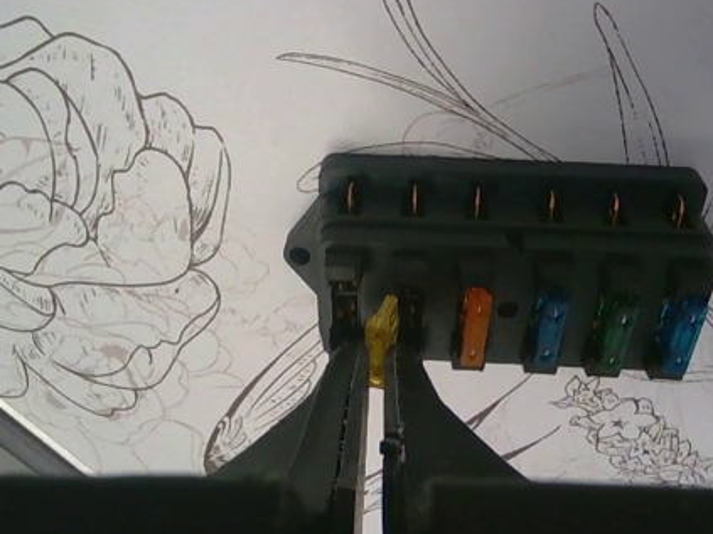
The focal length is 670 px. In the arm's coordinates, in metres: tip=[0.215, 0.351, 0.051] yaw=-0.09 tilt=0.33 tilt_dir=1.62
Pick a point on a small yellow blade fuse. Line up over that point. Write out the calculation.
Small yellow blade fuse: at (383, 325)
Going straight down, the gripper lands at: (362, 321)
Offset right in the image ≈ 0.006 m
Offset up in the image ≈ 0.011 m
Image right, in the arm's axes = (cos(yaw), sin(yaw)) = (cos(-0.09), sin(-0.09)) = (0.996, -0.090)
Image up, in the arm's axes = (-sin(yaw), cos(yaw)) = (0.090, 0.996)
Move = offset right × image right + offset up × image up = 0.006 × (0.996, -0.090) + 0.011 × (0.090, 0.996) = (0.007, 0.010) m
New position = tip + move = (0.215, 0.351) + (0.007, 0.010) = (0.222, 0.361) m
Length of the move = √(0.007² + 0.010²) = 0.012 m
Lined up before moving (within 0.02 m)? 0.012 < 0.02, so yes
